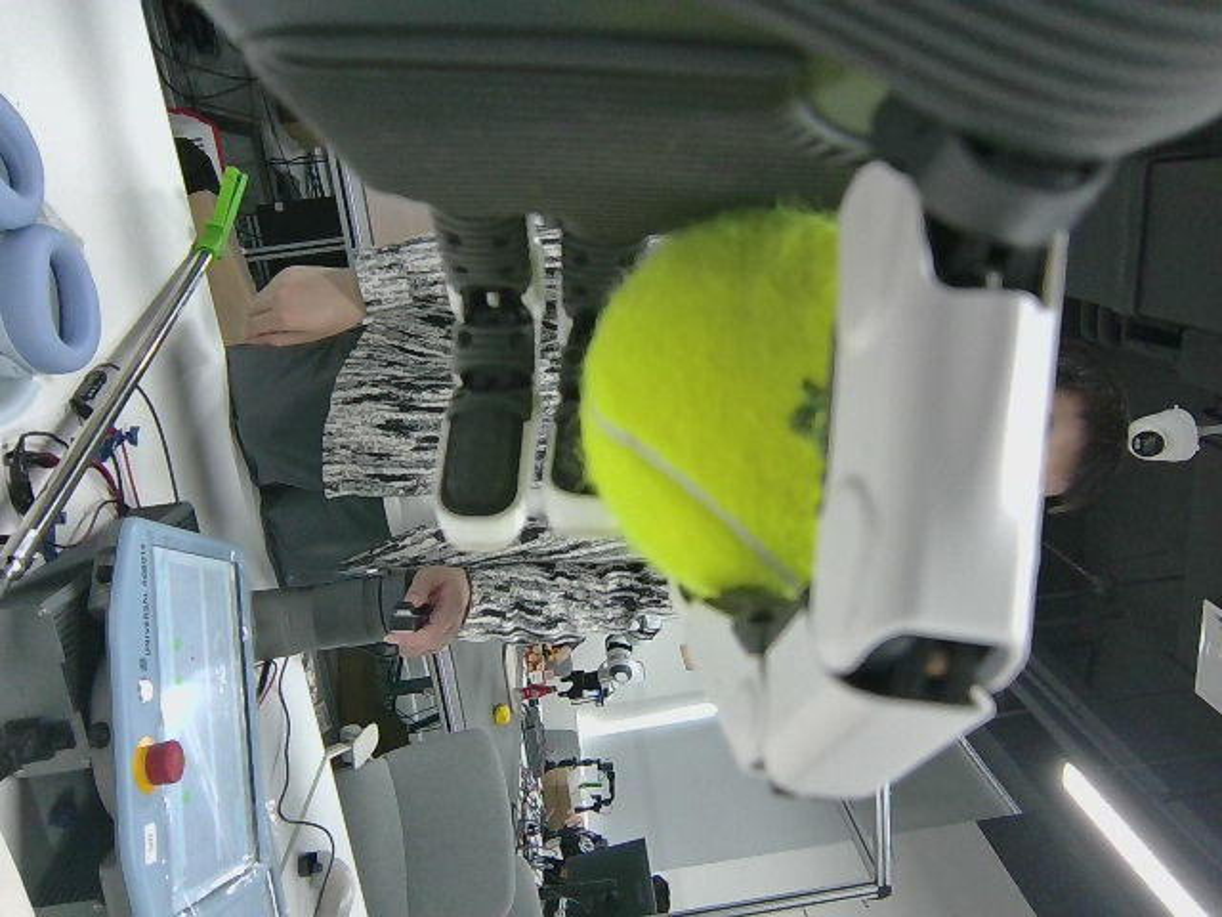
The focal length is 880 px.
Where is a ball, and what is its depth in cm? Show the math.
Position in the image: (707, 377)
Edges: (694, 592), (716, 218)
Span in pixels = √((716 − 694)² + (592 − 218)²) = 375 px
True span ≈ 4.6 cm
Distance from the camera = focal length × true span ÷ span in pixels = 880 × 4.6 ÷ 375 = 10.8 cm
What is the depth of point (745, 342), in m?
0.102
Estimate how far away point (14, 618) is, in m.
0.576
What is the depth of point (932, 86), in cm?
6.1
